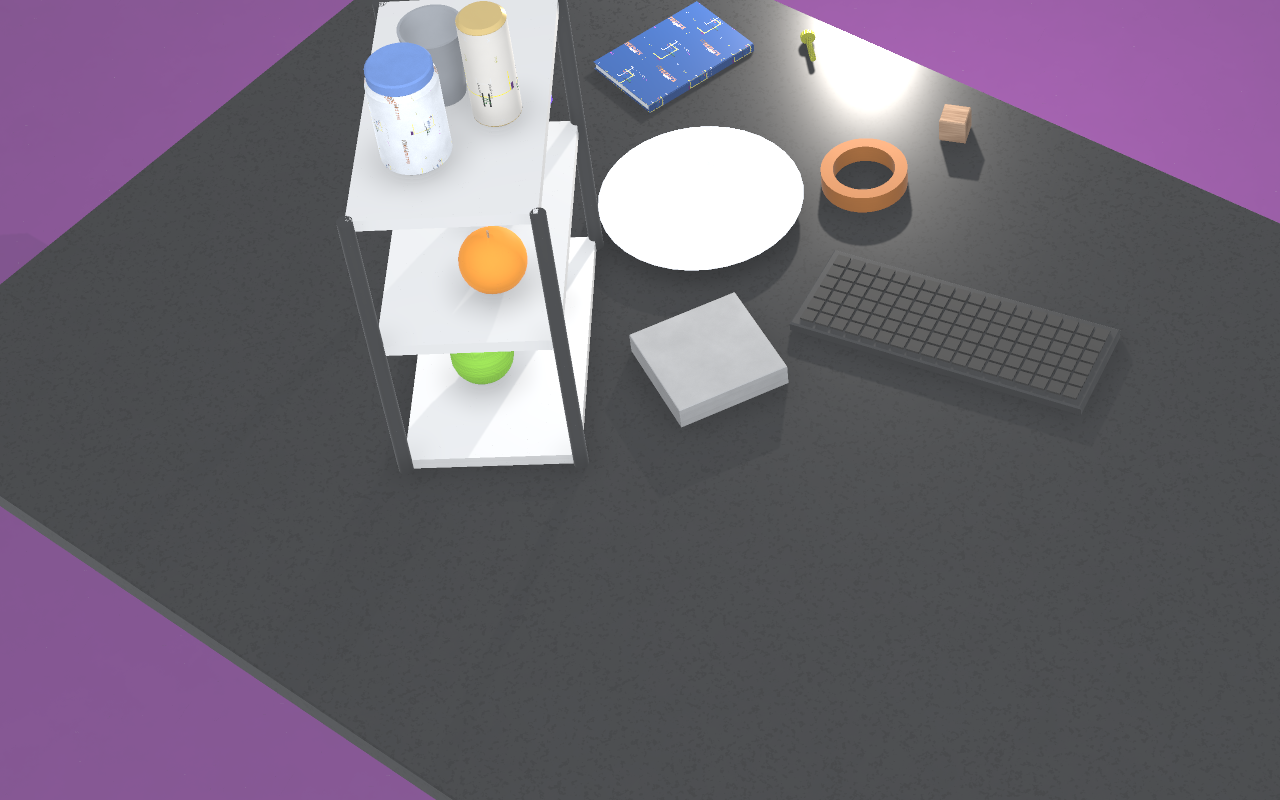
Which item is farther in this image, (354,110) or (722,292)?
(354,110)

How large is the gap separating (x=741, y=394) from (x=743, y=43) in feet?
2.002

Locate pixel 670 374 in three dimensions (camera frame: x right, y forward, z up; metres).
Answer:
(0.035, 3.023, 0.029)

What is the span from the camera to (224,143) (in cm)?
340.5

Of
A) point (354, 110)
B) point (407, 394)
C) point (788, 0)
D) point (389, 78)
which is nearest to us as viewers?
point (389, 78)

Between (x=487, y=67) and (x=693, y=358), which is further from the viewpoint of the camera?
(x=693, y=358)

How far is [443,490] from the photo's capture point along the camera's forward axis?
297.9 cm

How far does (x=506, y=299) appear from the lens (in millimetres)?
2882

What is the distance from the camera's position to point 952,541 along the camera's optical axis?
2861mm

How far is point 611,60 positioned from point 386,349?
2.376 feet

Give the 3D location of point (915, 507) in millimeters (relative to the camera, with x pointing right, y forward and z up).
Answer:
(302, 2897, -118)

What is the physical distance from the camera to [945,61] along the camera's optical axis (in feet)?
14.146

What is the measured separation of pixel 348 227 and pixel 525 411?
0.407 meters

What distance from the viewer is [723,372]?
3.017m

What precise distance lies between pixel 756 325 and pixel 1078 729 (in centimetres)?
64.5

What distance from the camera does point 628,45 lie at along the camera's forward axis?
11.279 ft

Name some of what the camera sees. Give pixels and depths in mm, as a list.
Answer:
- can [489, 63]: 2715 mm

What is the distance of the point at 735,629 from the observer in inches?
110.64
